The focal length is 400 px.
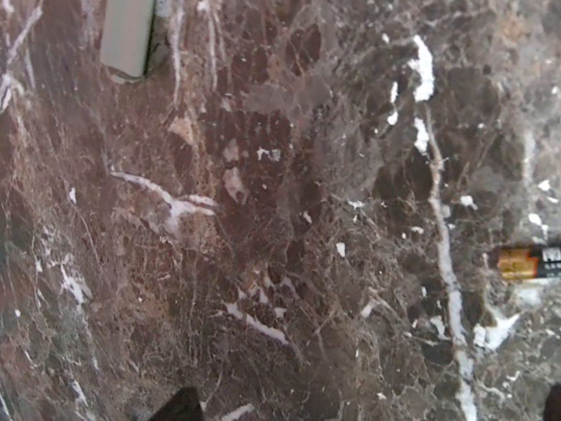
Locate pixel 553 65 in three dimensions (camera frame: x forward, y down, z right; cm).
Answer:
(10.8, -4.3, 8.6)

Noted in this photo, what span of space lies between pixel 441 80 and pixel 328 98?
0.150 ft

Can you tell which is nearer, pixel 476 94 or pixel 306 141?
pixel 476 94

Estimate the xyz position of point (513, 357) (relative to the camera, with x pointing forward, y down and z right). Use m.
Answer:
(0.146, 0.055, 0.093)

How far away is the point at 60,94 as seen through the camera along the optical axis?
24.7cm

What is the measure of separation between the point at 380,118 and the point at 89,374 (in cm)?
28.7

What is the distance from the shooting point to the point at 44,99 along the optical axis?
0.26 m

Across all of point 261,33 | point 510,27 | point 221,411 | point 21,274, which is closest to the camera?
point 510,27

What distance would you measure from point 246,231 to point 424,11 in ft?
0.41

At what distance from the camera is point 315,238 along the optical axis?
0.18 metres

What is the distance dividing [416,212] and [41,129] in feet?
0.74

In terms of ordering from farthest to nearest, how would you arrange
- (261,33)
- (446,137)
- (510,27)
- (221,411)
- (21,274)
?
(21,274)
(221,411)
(261,33)
(446,137)
(510,27)

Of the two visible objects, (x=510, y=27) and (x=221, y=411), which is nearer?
(x=510, y=27)

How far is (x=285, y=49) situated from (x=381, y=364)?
0.452 feet

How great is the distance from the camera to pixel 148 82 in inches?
8.20

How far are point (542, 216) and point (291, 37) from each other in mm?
115

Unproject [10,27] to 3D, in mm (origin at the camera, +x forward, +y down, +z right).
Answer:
(252, -96, -143)

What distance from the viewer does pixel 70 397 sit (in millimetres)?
357

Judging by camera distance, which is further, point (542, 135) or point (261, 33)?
point (261, 33)

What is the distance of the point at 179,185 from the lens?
0.718 ft

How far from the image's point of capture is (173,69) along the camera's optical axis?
197 mm

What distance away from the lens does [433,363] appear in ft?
0.55

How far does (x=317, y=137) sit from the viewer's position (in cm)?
16.5
